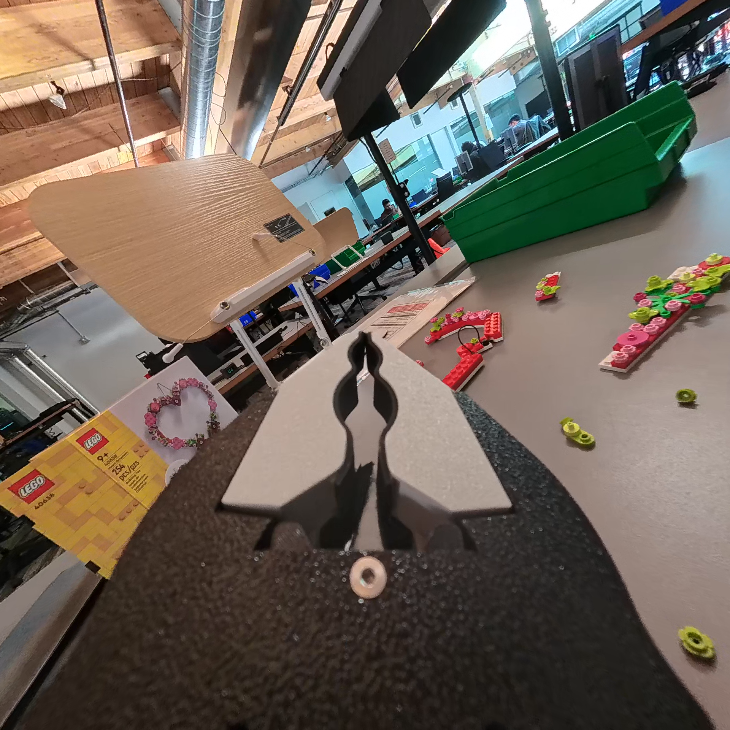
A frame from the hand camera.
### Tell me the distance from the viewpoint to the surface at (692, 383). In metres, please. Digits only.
0.17

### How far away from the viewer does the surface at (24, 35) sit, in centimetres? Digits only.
221

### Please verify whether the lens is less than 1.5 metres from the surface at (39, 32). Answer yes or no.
no

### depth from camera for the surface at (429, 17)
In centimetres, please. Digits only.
40

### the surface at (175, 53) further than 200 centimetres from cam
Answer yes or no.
yes

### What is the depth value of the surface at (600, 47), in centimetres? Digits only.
130

